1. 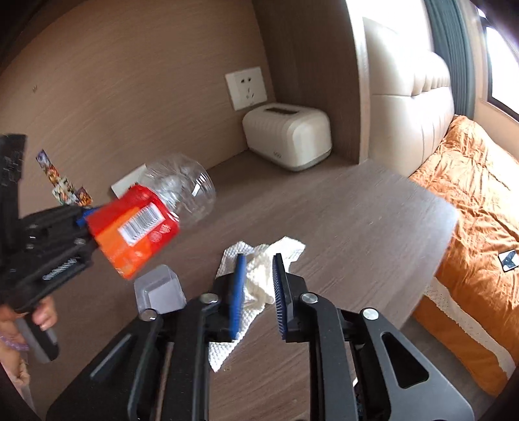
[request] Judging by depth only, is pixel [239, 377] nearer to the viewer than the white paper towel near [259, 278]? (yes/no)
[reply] Yes
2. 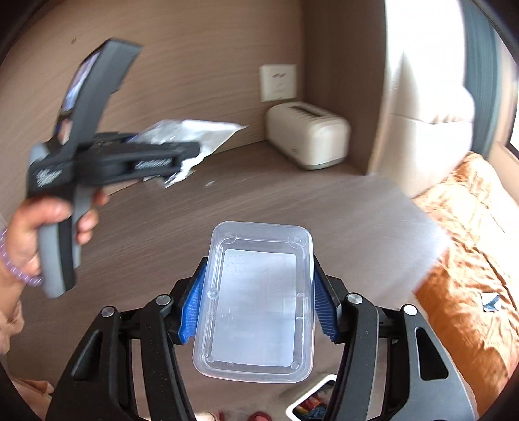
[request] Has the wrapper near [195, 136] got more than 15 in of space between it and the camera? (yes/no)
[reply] No
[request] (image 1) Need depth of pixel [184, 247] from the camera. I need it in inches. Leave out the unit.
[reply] 10.6
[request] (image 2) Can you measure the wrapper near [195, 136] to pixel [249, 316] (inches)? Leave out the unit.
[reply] 6.8
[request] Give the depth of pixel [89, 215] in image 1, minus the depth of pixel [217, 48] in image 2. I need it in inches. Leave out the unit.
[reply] -6.1
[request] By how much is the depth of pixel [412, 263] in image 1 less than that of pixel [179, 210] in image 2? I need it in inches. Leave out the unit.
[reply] 5.2
